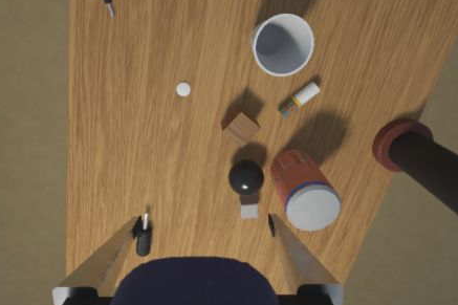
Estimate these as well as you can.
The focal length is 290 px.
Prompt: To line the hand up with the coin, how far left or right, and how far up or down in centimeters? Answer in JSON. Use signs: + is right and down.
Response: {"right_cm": -4.4, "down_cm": -3.9}

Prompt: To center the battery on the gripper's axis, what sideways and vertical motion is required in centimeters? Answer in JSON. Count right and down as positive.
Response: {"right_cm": 12.6, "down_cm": -2.4}

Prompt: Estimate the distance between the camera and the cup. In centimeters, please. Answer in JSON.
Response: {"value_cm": 40.6}

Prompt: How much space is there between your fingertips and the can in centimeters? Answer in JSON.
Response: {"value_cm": 24.3}

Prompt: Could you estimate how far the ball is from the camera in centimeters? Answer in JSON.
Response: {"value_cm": 42.4}

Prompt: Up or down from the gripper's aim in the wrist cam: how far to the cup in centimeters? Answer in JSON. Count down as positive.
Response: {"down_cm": -10.4}

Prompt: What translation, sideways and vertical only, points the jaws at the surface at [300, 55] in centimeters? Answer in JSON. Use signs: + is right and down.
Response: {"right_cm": 10.7, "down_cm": -9.0}

